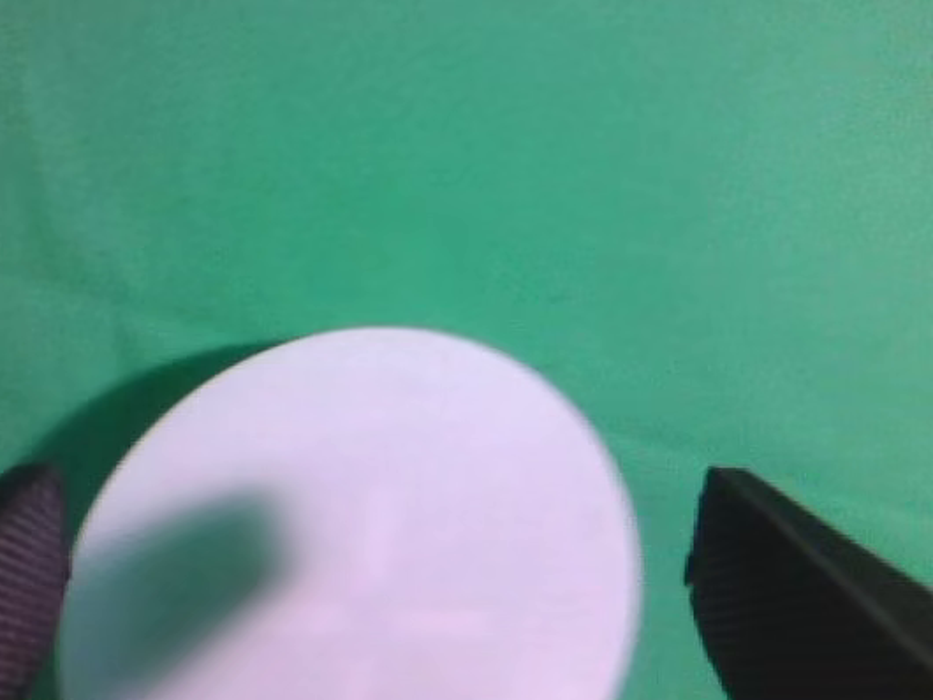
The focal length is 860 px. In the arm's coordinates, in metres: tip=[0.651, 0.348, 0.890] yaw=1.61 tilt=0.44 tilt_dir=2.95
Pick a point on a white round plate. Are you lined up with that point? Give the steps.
White round plate: at (437, 507)
Where the gripper would land: (348, 467)
Error right in the image: about 0.020 m
Error up in the image: about -0.010 m
Image right, in the arm's axes = (cos(yaw), sin(yaw)) = (cos(1.61), sin(1.61)) = (-0.039, 0.999)
Image up, in the arm's axes = (-sin(yaw), cos(yaw)) = (-0.999, -0.039)
Move = error right * image right + error up * image up = 0.020 * (-0.039, 0.999) + (-0.010) * (-0.999, -0.039) = (0.009, 0.020) m
Goal = tip + move = (0.651, 0.348) + (0.009, 0.020) = (0.660, 0.368) m
Length of the move = sqrt(0.009^2 + 0.020^2) = 0.022 m
Lined up (within 0.02 m)? 0.022 >= 0.02, so no
